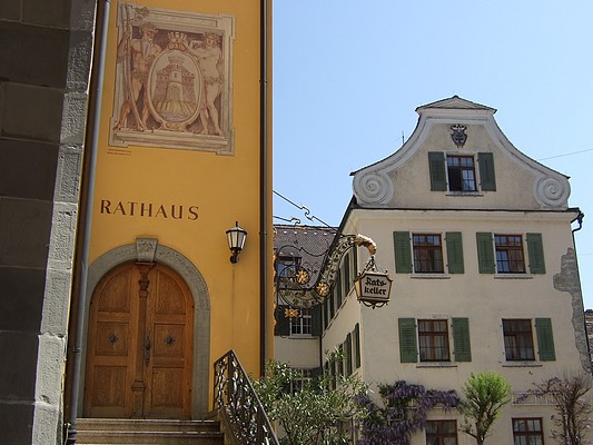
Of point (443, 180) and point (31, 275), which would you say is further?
point (443, 180)

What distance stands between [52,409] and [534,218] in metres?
24.3

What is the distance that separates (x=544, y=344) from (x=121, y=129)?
17352 millimetres

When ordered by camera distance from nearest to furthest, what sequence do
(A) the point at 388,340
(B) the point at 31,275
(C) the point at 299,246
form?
(B) the point at 31,275 → (A) the point at 388,340 → (C) the point at 299,246

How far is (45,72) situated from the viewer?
13.6 ft

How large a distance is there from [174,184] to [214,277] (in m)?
1.52

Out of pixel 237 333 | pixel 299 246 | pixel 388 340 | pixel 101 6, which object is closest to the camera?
pixel 101 6

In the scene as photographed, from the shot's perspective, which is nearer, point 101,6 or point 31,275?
point 31,275

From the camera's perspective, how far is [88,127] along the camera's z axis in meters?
7.25

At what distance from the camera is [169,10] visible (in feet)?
42.7

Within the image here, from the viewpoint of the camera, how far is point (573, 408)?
24.5m

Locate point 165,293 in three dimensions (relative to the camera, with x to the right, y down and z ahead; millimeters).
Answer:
(-1894, 1019, 11874)

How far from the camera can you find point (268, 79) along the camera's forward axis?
13006 mm

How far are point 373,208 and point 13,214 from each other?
22.1 meters

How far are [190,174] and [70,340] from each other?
5.40 metres

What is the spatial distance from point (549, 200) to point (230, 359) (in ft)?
62.8

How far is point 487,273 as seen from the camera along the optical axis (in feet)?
84.4

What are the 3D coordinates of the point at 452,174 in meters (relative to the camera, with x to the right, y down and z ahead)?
(5.14, -1.60, 27.05)

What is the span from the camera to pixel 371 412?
23.7m

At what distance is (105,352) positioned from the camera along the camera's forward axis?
1141 centimetres

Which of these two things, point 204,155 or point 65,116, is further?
point 204,155

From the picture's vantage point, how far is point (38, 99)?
4.10 m

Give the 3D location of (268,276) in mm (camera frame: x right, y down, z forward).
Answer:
(-406, 787, 11990)
